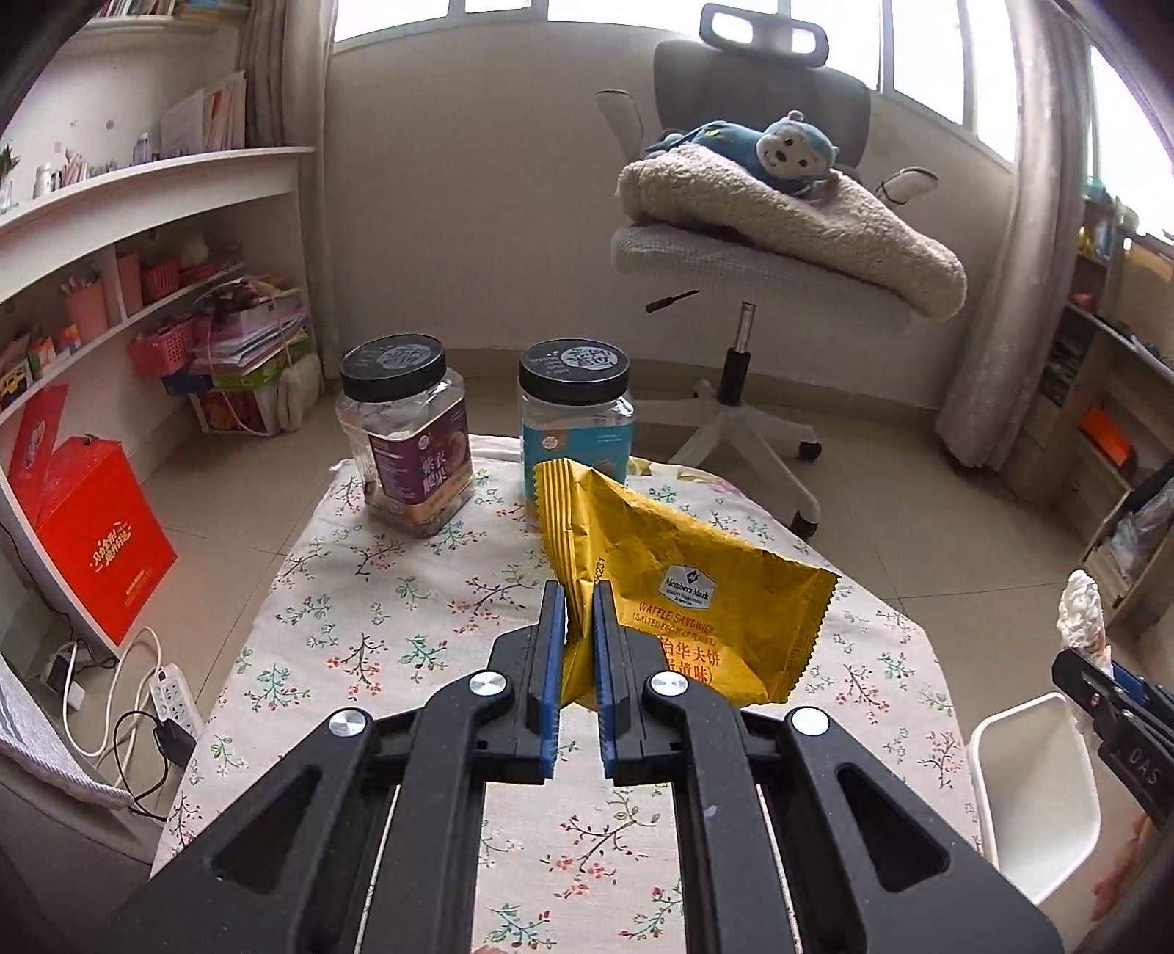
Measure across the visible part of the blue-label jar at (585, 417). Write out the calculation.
Physical size: about 9.4 cm
Endpoints: (520, 423), (634, 414)
Size in pixels = sqrt((634 - 520)^2 + (423 - 414)^2) = 114 px
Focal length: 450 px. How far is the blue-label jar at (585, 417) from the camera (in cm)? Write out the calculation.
Depth = focal length * physical size / size in pixels = 450 * 9.4 / 114 = 37.1 cm
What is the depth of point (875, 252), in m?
0.452
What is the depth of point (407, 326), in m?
1.214
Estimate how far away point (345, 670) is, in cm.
29.4
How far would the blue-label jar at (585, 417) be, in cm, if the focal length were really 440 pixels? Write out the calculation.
Depth = focal length * physical size / size in pixels = 440 * 9.4 / 114 = 36.3 cm
